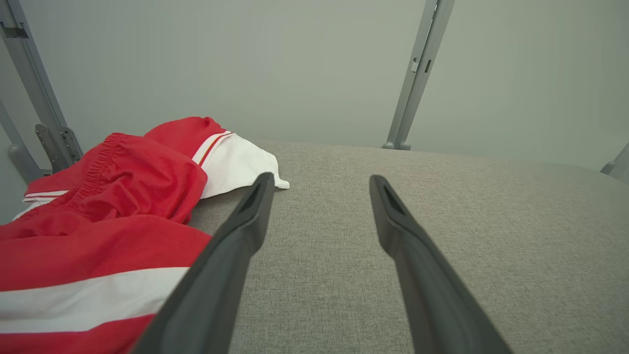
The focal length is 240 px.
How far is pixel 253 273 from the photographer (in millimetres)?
207

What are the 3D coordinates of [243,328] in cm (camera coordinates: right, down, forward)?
(-5.2, 11.6, 17.2)

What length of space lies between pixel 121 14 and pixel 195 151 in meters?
0.475

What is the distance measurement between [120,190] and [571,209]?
552 mm

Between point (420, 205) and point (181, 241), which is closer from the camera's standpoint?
point (181, 241)

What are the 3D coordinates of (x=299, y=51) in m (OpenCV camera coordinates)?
(-0.036, -0.285, 0.571)

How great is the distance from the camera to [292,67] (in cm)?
59.1

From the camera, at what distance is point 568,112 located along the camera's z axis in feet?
2.454

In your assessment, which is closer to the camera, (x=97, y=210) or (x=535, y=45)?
(x=97, y=210)

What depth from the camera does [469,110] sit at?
0.753m

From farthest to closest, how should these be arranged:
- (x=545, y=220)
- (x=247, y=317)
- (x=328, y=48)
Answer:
(x=328, y=48) > (x=545, y=220) > (x=247, y=317)

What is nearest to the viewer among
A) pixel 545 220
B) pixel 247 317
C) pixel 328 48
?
pixel 247 317

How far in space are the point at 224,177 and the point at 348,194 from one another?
0.498 ft

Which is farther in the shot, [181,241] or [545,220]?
[545,220]

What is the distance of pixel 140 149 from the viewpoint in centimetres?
23.1

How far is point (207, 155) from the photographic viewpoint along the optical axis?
0.297m

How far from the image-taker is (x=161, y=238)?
6.93 inches

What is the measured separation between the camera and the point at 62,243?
15.3cm

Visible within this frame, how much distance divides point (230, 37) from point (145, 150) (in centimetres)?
42.0

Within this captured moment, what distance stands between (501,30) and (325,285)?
0.811 m

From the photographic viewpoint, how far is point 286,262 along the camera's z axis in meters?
0.218

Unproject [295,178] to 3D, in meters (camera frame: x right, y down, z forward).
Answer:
(-0.025, 0.012, 0.323)

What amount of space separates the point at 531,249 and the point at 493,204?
74 mm
